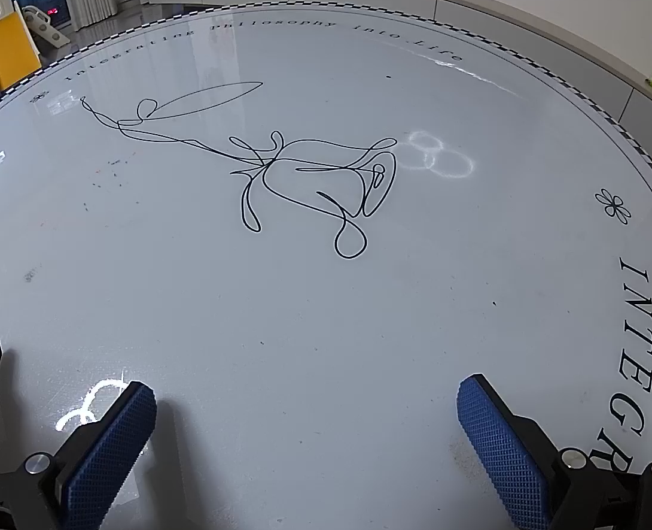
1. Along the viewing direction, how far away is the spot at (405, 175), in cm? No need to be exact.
~18 centimetres
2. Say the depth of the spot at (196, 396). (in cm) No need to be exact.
~11 centimetres
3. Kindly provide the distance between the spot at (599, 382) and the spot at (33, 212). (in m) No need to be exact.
~0.30 metres
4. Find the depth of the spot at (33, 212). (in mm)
~163 millimetres
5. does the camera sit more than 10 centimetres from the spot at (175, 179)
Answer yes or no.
yes
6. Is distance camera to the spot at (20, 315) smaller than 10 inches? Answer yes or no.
yes
